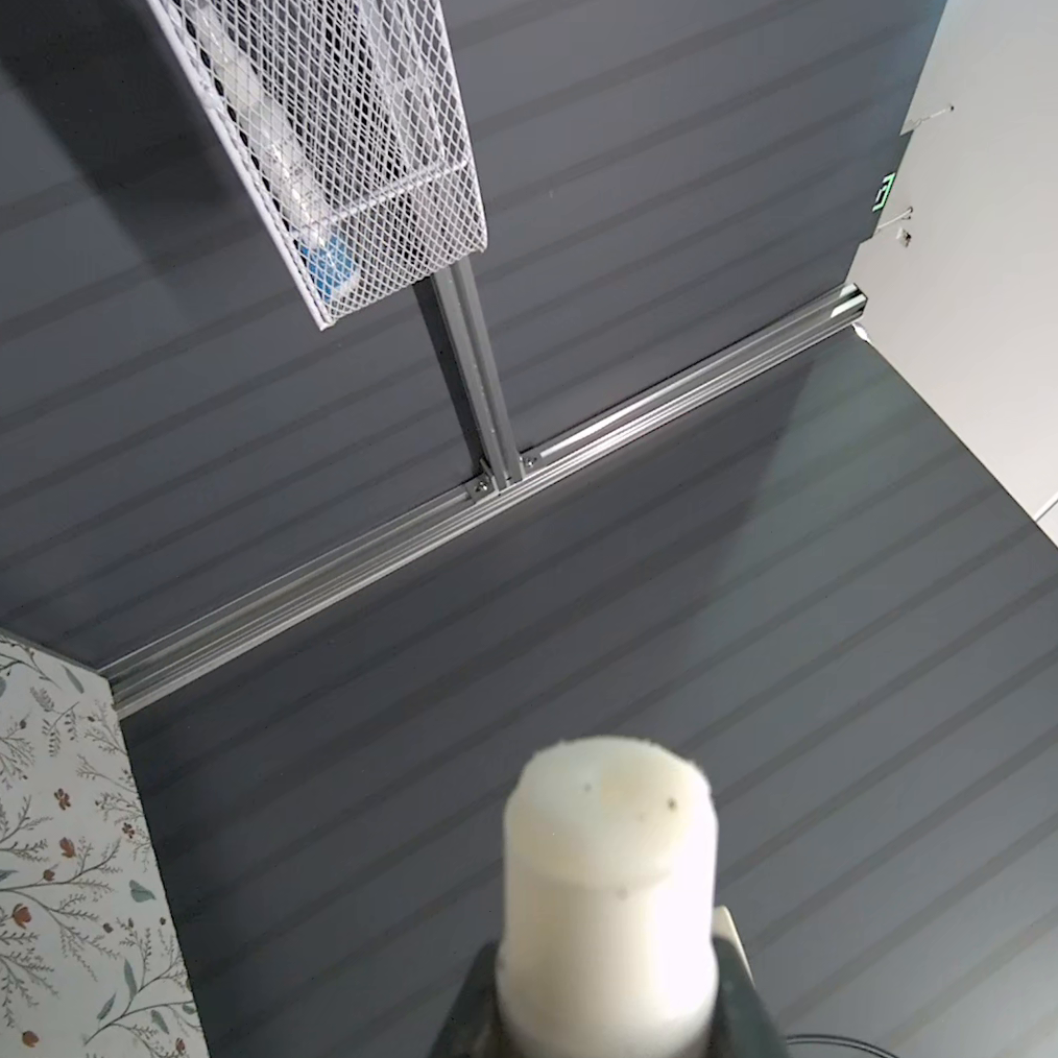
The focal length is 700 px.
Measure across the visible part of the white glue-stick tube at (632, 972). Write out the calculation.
True size ≈ 2.3 cm
Endpoints: (498, 971), (715, 973)
Size in pixels = sqrt((715 - 498)^2 + (973 - 971)^2) = 217 px
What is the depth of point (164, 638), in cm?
73.4
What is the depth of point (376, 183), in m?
0.34
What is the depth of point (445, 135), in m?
0.34
